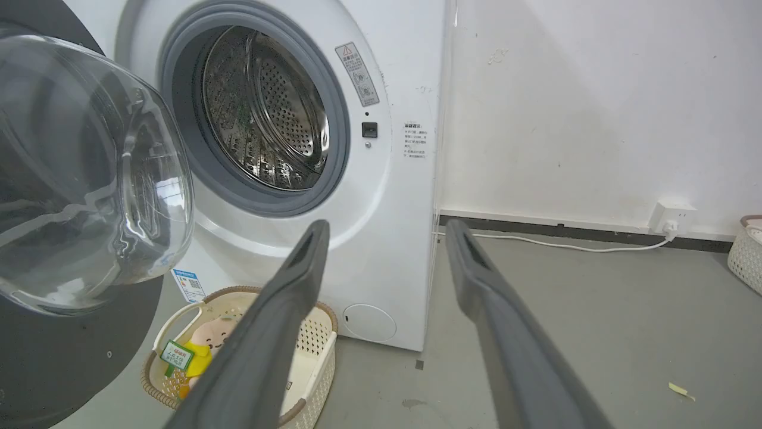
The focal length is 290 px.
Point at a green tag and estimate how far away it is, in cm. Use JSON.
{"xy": [175, 355], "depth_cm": 48.9}
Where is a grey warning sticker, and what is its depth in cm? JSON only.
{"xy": [347, 52], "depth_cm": 37.0}
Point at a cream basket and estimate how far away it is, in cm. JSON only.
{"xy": [318, 380], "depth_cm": 44.4}
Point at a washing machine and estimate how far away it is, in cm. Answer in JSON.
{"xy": [297, 81], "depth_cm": 75.5}
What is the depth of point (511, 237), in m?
0.952
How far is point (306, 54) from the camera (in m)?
0.383
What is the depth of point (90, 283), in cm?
27.1
